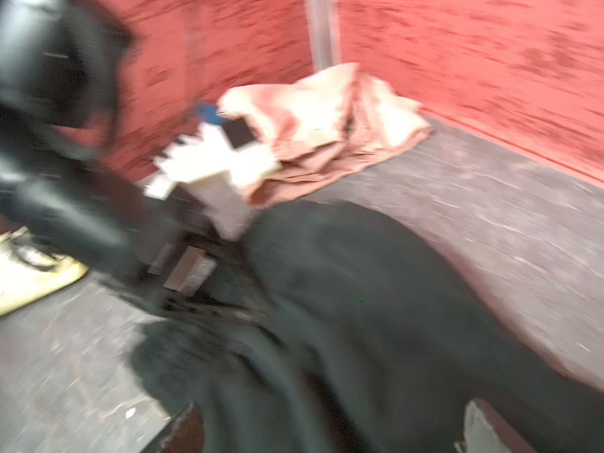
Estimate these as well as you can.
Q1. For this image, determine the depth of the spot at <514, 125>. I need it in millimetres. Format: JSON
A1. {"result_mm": 487}

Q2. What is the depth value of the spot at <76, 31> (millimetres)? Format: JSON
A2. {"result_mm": 173}

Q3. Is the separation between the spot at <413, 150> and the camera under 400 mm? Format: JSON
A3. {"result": false}

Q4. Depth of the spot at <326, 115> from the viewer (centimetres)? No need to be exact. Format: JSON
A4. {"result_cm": 51}

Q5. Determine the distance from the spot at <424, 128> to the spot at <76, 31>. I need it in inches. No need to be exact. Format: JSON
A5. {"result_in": 18}

